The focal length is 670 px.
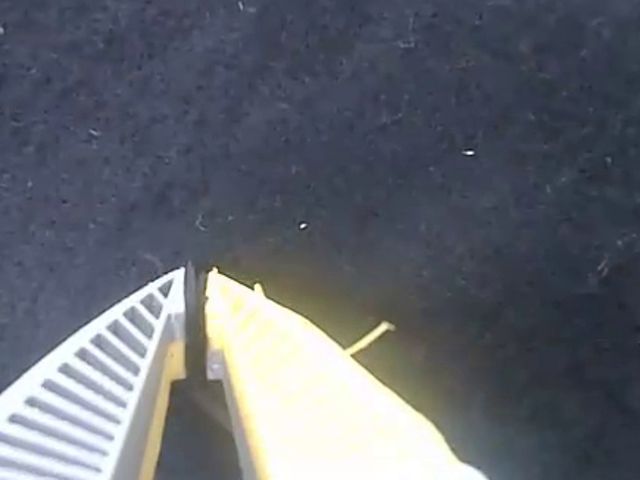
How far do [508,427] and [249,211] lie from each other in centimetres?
6.0

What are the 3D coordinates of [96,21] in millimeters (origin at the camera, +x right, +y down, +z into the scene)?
(-39, -38, 113)

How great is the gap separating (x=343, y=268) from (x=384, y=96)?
0.03 metres

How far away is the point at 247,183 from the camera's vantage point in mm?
117

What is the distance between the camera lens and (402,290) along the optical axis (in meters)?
0.12

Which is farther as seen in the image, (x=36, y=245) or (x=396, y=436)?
(x=36, y=245)

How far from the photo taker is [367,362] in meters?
0.12

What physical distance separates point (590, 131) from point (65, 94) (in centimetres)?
9.3

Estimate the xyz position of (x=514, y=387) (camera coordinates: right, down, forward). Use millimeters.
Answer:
(34, 26, 124)

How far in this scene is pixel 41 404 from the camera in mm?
87

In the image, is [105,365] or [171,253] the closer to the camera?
[105,365]

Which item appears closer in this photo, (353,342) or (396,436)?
(396,436)

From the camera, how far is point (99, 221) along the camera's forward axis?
115mm

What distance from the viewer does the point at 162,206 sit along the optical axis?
116 millimetres

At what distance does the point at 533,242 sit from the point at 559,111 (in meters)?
0.02

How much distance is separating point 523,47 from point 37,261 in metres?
0.09

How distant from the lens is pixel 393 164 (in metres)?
0.12

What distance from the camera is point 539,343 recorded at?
12.4cm

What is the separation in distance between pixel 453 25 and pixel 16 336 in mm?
94

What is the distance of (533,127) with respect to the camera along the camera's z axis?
0.397ft

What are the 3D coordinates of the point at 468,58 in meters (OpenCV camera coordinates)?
(0.026, -0.032, 0.119)
